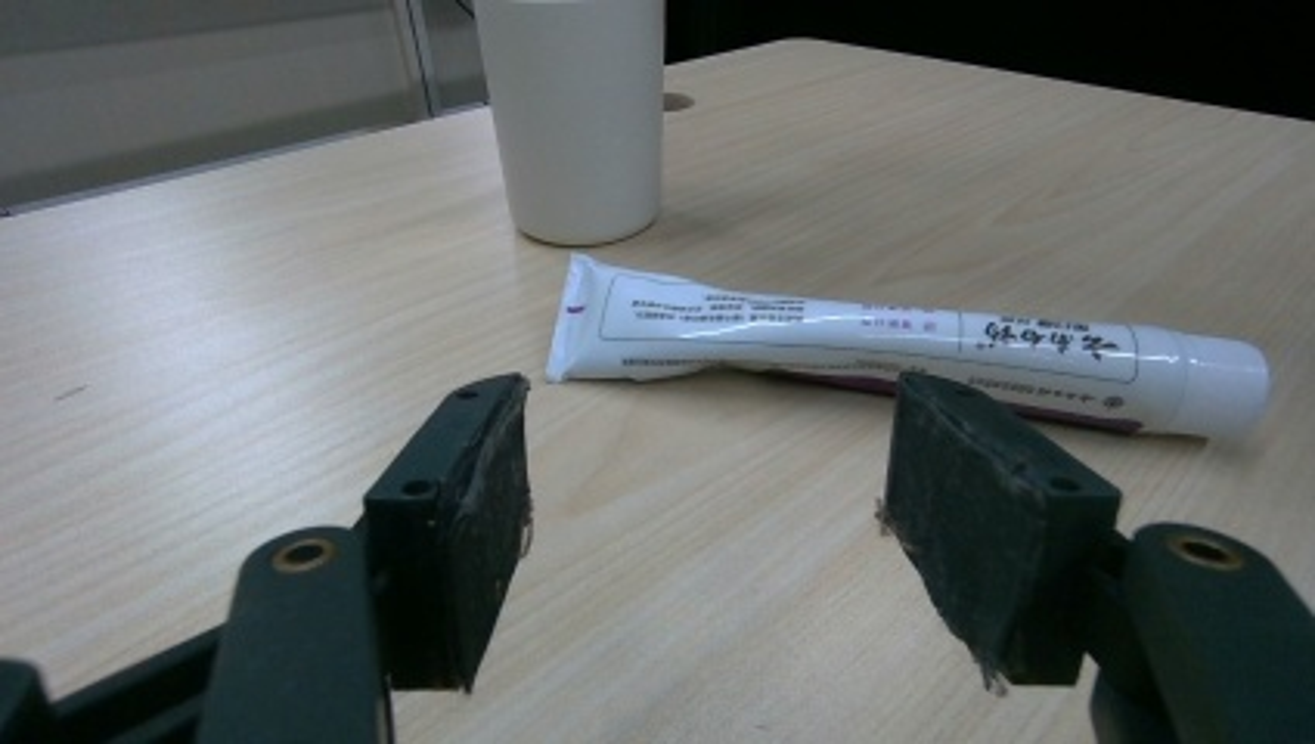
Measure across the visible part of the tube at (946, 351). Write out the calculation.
Real size ≈ 19.8 cm
Endpoints: (557, 318), (1271, 379)
Size in the image = √((1271 − 557)² + (379 − 318)²) = 717 px
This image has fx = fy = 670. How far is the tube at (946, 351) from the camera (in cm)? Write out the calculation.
Depth = focal length × real size ÷ size in the image = 670 × 19.8 ÷ 717 = 18.5 cm
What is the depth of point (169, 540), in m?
0.17
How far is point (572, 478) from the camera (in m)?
0.18
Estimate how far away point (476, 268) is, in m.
0.28
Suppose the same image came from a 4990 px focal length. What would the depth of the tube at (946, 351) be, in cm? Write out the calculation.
Depth = focal length × real size ÷ size in the image = 4990 × 19.8 ÷ 717 = 137.8 cm
